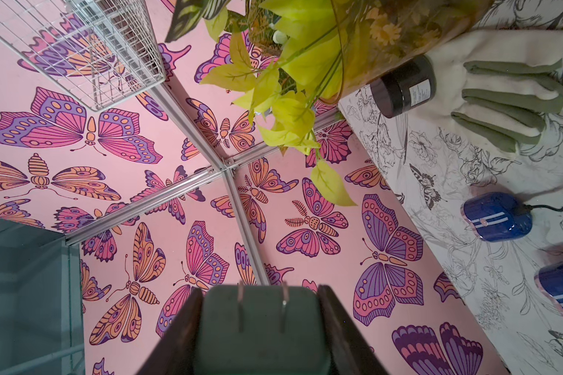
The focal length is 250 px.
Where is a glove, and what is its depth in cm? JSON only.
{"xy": [496, 88], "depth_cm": 26.0}
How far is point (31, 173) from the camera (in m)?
0.562
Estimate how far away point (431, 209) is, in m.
0.478
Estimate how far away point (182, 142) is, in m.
0.665
